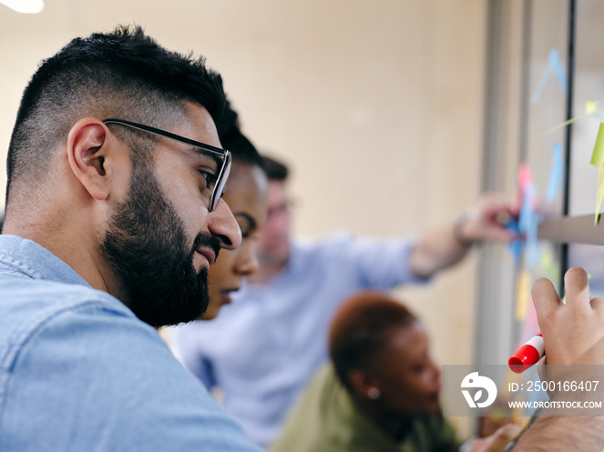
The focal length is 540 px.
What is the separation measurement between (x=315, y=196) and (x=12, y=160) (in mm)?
1672

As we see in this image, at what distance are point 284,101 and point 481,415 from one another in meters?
1.62

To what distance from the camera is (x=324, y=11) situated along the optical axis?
2.26 m

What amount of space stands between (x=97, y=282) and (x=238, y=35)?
1844mm

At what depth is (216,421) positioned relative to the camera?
18.0 inches

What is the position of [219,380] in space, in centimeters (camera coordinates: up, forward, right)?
(-50, 173, -27)

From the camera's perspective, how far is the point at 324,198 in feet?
7.52

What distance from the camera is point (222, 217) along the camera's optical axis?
2.31ft

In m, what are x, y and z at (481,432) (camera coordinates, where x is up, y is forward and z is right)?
(-0.40, 1.03, 0.34)

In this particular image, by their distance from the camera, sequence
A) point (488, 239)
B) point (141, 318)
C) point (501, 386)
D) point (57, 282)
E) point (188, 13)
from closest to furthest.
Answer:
1. point (57, 282)
2. point (141, 318)
3. point (501, 386)
4. point (488, 239)
5. point (188, 13)

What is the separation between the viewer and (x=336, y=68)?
88.8 inches

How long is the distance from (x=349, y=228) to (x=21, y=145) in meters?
1.70

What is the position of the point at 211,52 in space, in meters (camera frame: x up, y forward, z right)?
(0.73, 2.28, -0.38)

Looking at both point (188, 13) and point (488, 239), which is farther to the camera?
point (188, 13)

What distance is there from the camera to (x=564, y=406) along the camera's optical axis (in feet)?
1.69

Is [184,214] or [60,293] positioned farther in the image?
[184,214]

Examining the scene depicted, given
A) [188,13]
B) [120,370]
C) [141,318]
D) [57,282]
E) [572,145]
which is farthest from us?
[188,13]

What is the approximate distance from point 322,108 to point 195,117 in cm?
163

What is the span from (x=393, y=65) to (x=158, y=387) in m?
2.02

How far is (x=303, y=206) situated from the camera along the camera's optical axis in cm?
230

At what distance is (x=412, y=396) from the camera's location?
3.92 feet

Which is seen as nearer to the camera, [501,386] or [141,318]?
[141,318]

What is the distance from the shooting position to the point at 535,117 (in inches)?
49.1
